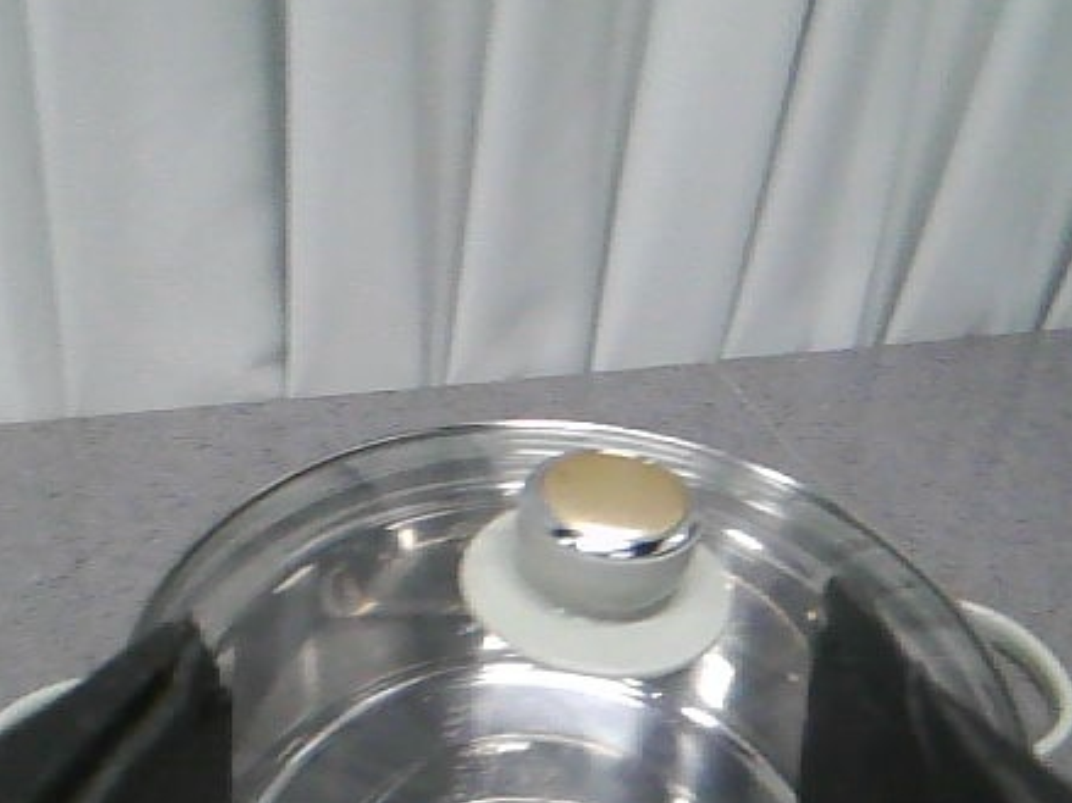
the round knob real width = 43 millimetres
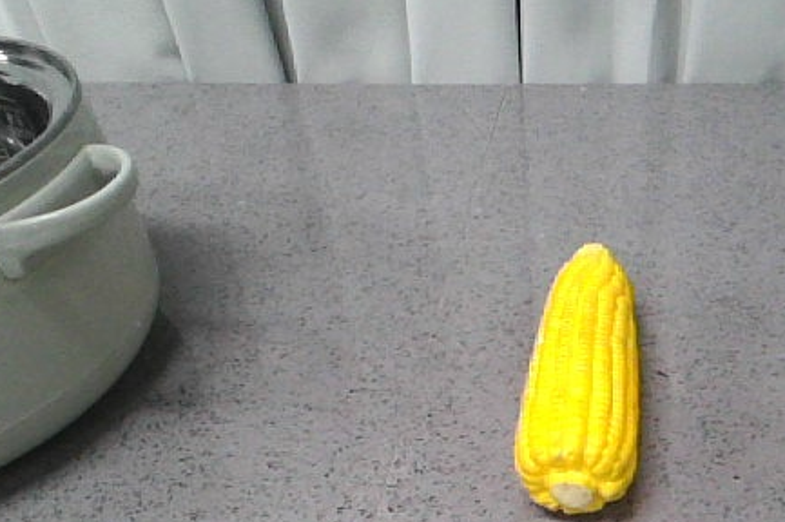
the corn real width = 49 millimetres
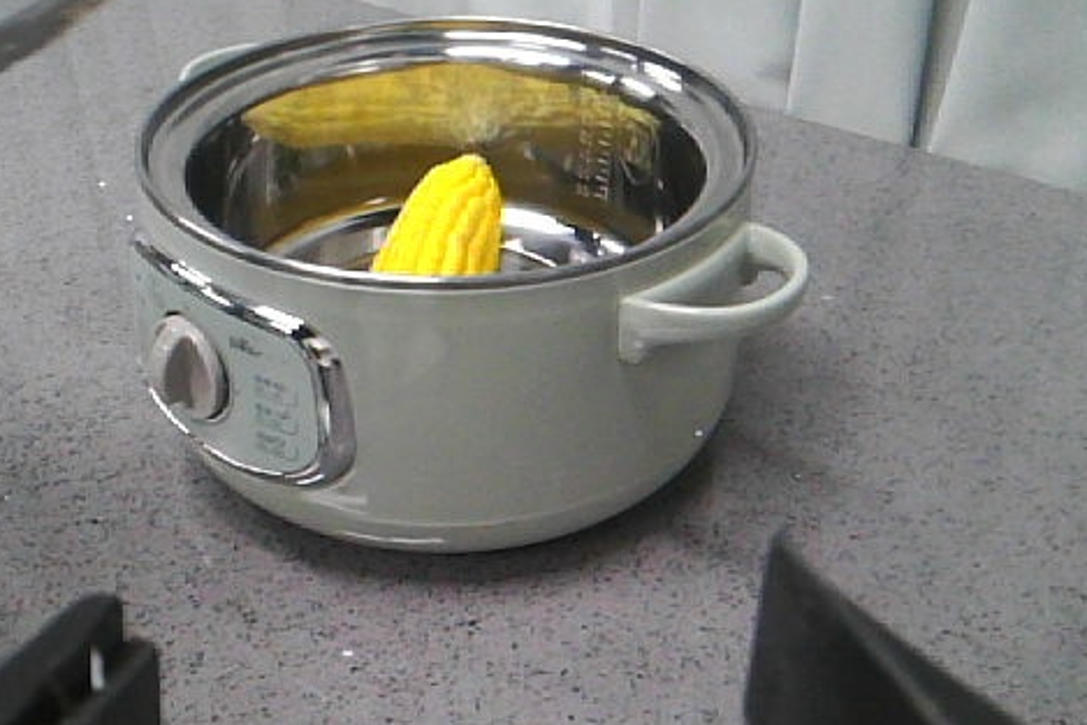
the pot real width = 233 millimetres
